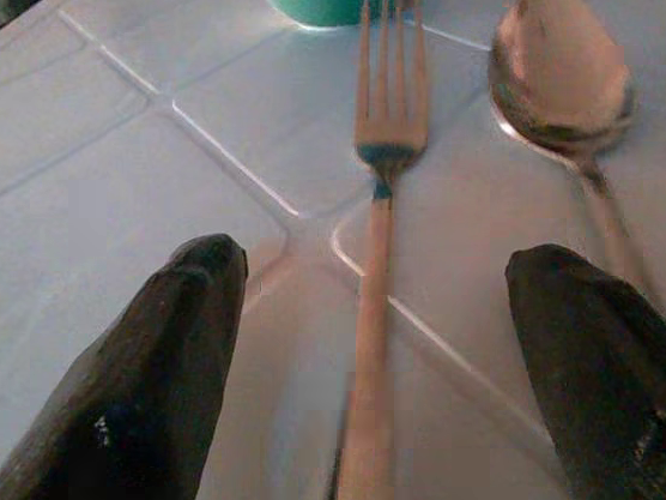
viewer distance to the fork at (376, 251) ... 12 centimeters
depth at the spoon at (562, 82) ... 13 centimeters
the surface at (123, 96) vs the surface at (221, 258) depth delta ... 10 centimeters
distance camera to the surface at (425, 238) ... 12 centimeters
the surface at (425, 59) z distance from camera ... 17 centimeters
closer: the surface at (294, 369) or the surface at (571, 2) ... The surface at (294, 369)
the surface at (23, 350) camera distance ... 11 centimeters
